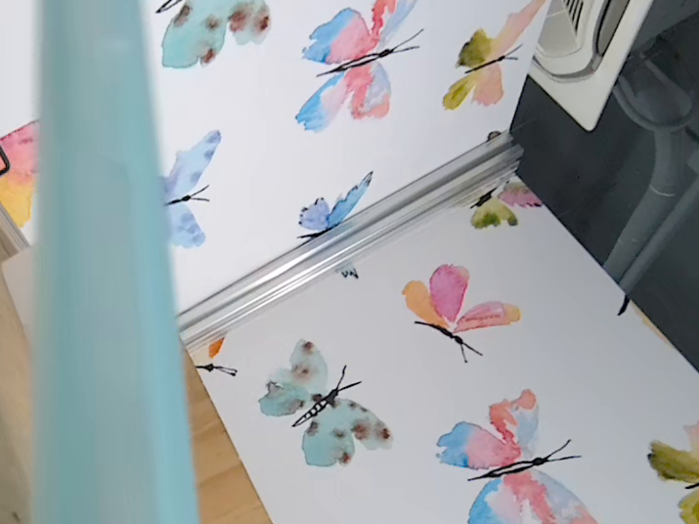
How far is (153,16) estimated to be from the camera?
50.1 cm

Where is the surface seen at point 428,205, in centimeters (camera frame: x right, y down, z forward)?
(8.1, -5.7, 88.2)

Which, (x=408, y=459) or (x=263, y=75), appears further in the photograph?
(x=408, y=459)

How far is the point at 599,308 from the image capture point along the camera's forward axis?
2.743 feet

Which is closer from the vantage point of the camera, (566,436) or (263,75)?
(263,75)

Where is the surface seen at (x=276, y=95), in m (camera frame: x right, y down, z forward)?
(-0.072, -0.140, 0.638)

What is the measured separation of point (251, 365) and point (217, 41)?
0.370m

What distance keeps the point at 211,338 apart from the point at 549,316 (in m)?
0.374

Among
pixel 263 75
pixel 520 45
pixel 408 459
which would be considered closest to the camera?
pixel 263 75

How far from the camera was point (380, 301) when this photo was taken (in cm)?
83.9

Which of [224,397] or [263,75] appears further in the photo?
[224,397]

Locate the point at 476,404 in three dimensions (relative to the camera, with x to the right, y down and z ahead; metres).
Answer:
(0.127, 0.148, 0.778)

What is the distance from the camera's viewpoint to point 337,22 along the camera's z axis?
24.47 inches

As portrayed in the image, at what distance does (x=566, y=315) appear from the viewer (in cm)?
83.1

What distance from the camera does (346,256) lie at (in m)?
0.863

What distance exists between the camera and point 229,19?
1.794 ft

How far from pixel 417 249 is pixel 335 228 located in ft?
0.331

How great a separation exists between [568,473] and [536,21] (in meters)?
0.421

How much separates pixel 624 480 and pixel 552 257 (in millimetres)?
243

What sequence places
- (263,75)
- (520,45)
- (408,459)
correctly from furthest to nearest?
(520,45), (408,459), (263,75)

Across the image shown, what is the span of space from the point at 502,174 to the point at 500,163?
0.054 ft

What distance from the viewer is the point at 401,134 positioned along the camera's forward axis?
2.604 feet

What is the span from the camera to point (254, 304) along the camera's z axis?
2.706ft
